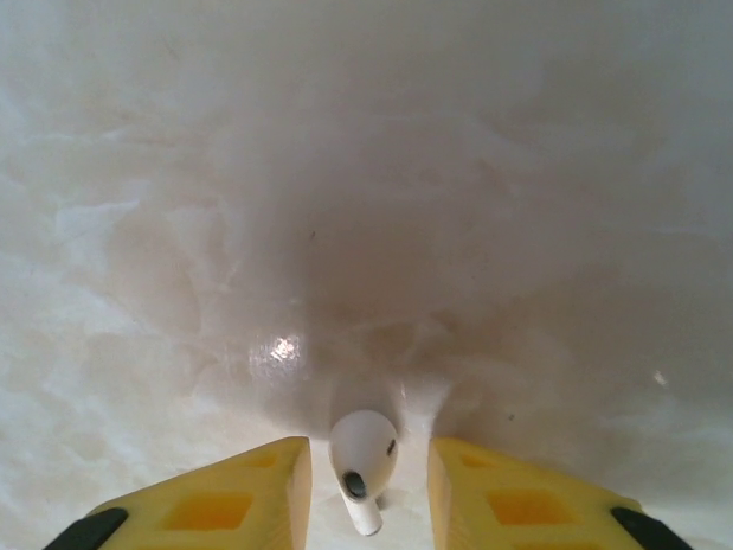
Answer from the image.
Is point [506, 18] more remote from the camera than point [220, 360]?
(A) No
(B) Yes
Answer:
A
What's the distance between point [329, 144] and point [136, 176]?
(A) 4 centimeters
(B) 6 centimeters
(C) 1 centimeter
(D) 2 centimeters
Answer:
A
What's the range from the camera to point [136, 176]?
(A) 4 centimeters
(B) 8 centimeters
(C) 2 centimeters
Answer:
B
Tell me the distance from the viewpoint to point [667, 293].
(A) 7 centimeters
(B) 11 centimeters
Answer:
A
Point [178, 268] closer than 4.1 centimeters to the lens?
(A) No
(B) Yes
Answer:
A
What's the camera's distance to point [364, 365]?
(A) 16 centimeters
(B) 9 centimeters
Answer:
B
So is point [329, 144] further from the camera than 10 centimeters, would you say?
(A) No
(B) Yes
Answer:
A
